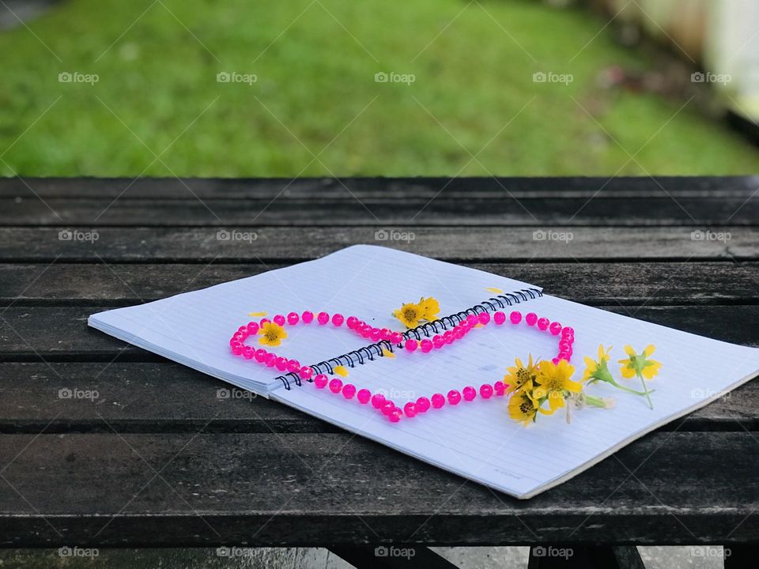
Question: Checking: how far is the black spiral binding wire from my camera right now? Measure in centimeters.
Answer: About 92.5 centimeters.

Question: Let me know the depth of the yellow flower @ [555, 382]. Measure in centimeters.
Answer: About 81.8 centimeters.

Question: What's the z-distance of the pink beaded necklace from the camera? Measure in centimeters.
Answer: About 91.6 centimeters.

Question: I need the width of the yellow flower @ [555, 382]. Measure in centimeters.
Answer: About 2.8 centimeters.

